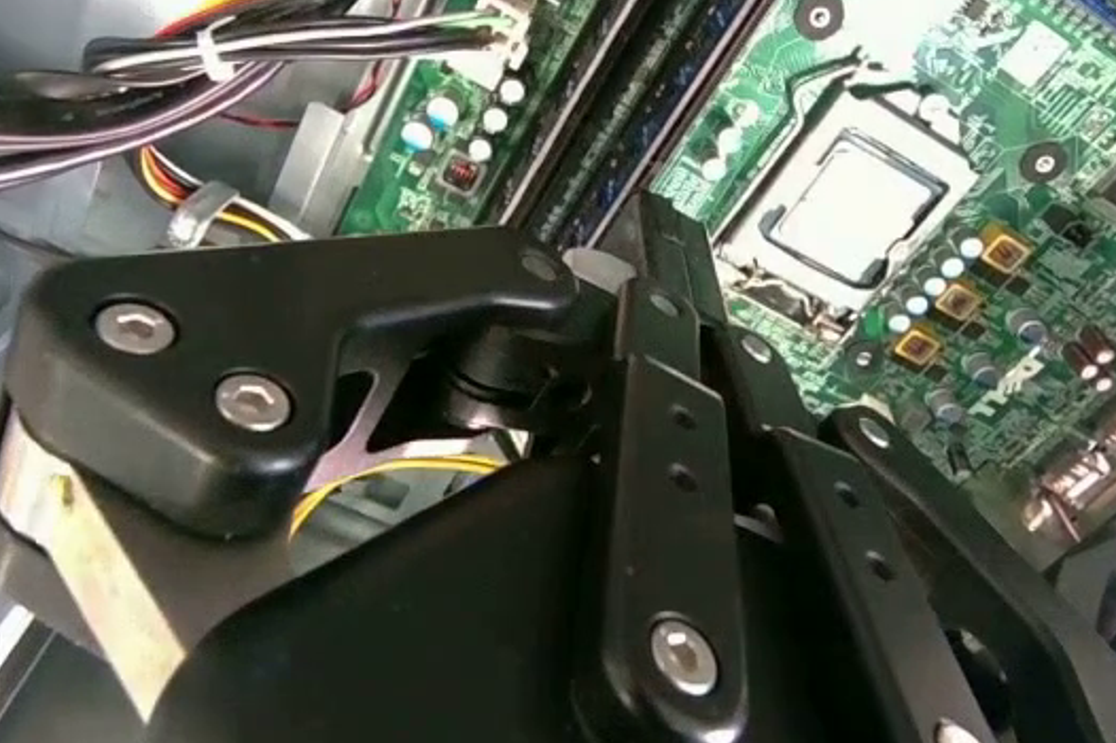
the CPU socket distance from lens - 226 mm
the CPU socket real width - 56 mm
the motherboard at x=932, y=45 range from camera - 208 mm
